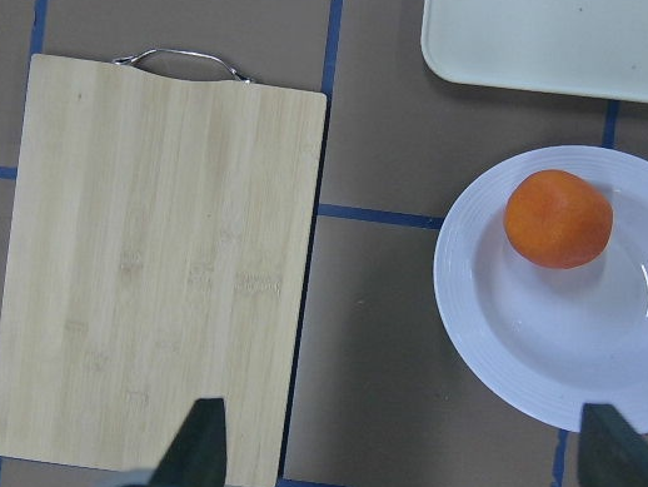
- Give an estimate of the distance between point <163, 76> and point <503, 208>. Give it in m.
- 0.295m
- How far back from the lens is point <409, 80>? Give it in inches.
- 18.8in
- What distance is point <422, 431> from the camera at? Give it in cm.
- 50.3cm
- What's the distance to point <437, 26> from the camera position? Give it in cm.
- 47.1cm
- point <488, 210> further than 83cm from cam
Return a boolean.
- false
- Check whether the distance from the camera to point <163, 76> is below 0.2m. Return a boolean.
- false
